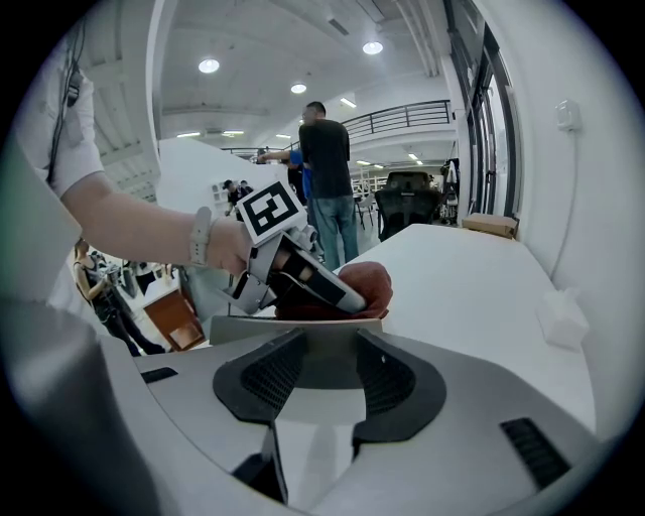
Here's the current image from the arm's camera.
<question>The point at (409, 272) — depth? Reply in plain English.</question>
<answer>36 centimeters, roughly.</answer>
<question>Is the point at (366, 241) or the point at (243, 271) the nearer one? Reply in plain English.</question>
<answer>Going with the point at (243, 271).</answer>
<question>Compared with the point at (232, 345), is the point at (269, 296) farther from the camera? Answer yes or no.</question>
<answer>Yes.</answer>
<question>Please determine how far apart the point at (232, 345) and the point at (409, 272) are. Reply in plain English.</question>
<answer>Somewhere around 39 centimeters.</answer>
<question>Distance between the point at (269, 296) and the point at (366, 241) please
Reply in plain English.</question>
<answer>Straight line: 312 centimeters.</answer>
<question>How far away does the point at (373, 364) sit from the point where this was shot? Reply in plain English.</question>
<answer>Roughly 8 centimeters from the viewpoint.</answer>
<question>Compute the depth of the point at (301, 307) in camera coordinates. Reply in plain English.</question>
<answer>The depth is 19 centimeters.</answer>
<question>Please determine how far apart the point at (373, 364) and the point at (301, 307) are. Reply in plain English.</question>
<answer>It comes to 12 centimeters.</answer>
